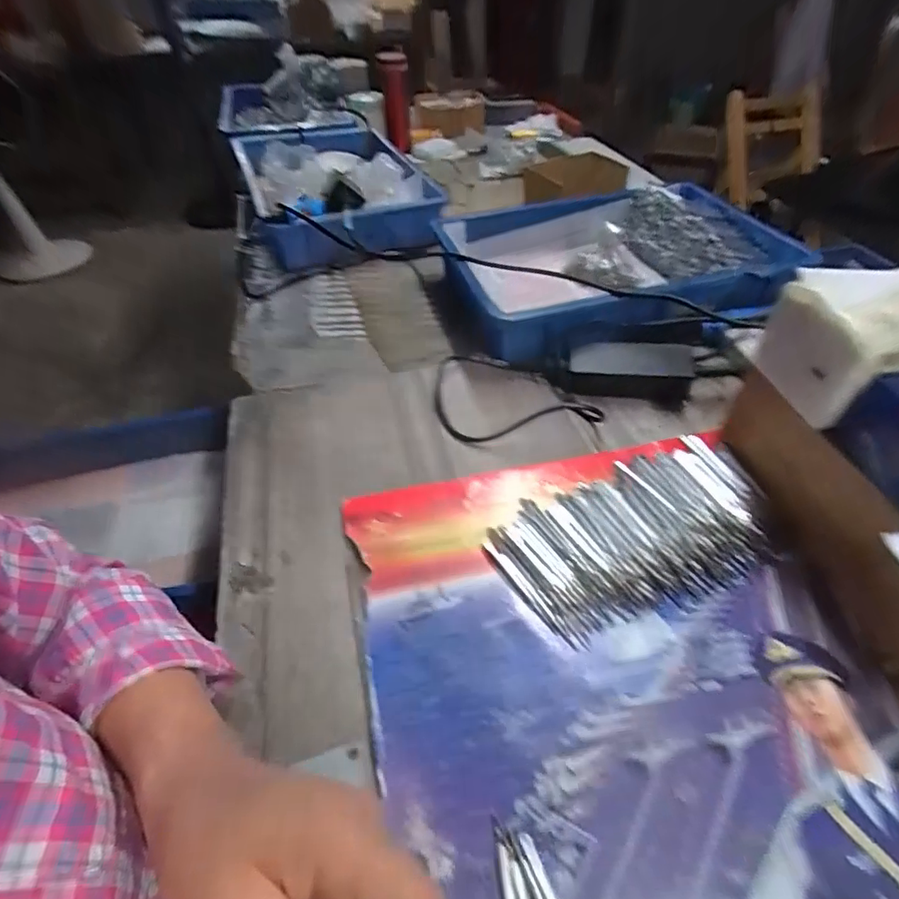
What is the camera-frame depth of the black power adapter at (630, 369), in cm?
57.3
